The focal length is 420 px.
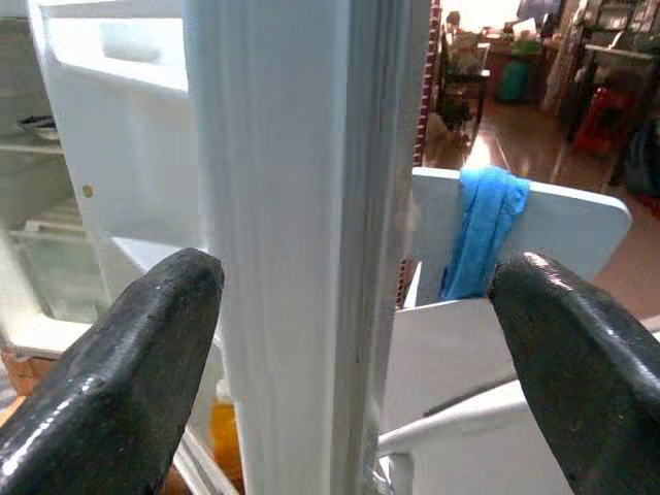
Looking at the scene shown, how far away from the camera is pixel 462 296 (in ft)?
2.533

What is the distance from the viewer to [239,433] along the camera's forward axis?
12.73 inches

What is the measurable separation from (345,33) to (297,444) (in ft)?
1.064

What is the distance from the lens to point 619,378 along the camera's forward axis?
2.37 inches

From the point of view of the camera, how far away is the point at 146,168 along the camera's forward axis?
1.681 feet

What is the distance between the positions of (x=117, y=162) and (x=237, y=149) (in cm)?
35.9

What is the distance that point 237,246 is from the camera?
0.247m

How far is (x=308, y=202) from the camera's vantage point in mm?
261

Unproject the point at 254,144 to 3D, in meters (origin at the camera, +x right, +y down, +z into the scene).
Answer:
(-0.040, -0.054, 0.226)

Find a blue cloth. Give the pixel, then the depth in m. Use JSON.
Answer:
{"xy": [480, 232], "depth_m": 0.703}

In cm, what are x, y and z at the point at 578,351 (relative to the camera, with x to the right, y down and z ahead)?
(4.2, 1.8, 6.9)

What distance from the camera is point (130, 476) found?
62mm

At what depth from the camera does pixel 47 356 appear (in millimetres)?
880

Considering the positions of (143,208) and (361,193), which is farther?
(143,208)

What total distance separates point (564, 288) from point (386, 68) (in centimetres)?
18.0

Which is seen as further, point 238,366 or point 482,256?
point 482,256

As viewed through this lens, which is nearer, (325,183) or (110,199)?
(325,183)
